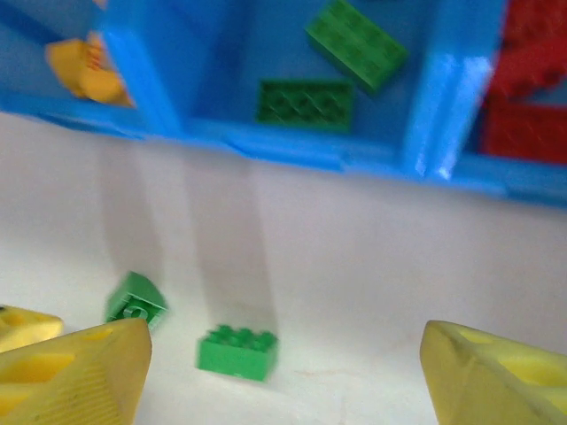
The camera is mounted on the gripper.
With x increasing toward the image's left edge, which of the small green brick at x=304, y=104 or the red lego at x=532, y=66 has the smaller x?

the red lego

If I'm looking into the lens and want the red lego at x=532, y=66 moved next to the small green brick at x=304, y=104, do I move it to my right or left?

right

